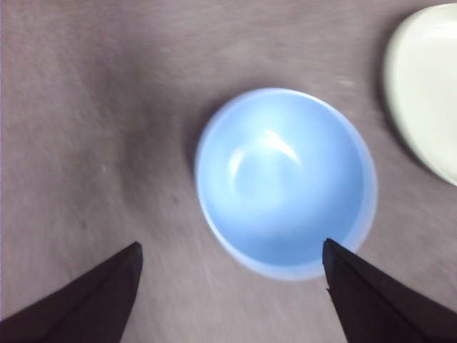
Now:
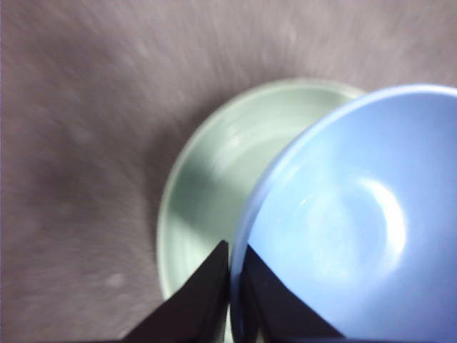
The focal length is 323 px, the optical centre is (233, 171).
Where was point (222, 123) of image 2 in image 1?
[436, 16]
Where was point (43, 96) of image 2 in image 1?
out of view
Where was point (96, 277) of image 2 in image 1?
[343, 78]
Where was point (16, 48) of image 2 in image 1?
out of view
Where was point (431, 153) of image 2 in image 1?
out of view
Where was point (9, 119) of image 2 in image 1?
out of view
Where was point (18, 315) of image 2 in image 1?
[302, 80]
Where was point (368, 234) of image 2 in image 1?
out of view
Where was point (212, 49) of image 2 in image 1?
out of view
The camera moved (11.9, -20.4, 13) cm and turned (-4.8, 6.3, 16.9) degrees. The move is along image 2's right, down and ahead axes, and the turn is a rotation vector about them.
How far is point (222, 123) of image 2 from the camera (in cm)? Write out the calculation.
Match in image 1: (436, 16)
Lens distortion: small
Corrected for the turn = (436, 16) rotated by (4.8, -6.3, -16.9) degrees = (343, -57)
Disparity in y = -57 − 123 = -180 px
Pixels from centre = -57 − 171 = -228 px
Depth = (focal length × move down − pixels from centre × move ahead) ÷ disparity = (323 × (-20.4) − (-228) × 13) ÷ (-180) = (-6589.2 − (-2964)) ÷ (-180) = -3625.2 ÷ (-180) = 20.1 cm
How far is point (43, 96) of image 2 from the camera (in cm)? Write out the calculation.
Match in image 1: out of view, so can't triangulate
Depth by eye ≈ 20.0 cm
